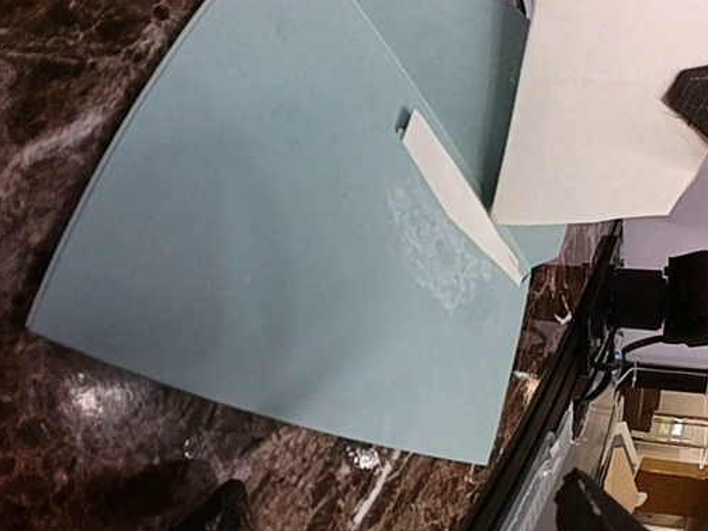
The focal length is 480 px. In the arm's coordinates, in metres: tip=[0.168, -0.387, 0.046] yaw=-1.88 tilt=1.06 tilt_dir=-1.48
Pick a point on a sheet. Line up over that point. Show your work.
Sheet: pixel (634, 13)
Going straight down, the gripper lands at: (286, 460)
Offset right in the picture ≈ 0.067 m
Offset up in the picture ≈ 0.119 m
Picture right, in the arm's axes = (cos(yaw), sin(yaw)) = (cos(-1.88), sin(-1.88)) = (-0.304, -0.953)
Picture up, in the arm's axes = (-sin(yaw), cos(yaw)) = (0.953, -0.304)
Move = offset right × picture right + offset up × picture up = 0.067 × (-0.304, -0.953) + 0.119 × (0.953, -0.304) = (0.093, -0.100) m
Goal = tip + move = (0.168, -0.387) + (0.093, -0.100) = (0.261, -0.487) m
Length of the move = √(0.093² + (-0.100)²) = 0.137 m
Lined up before the move (within 0.02 m)? 0.137 ≥ 0.02, so no
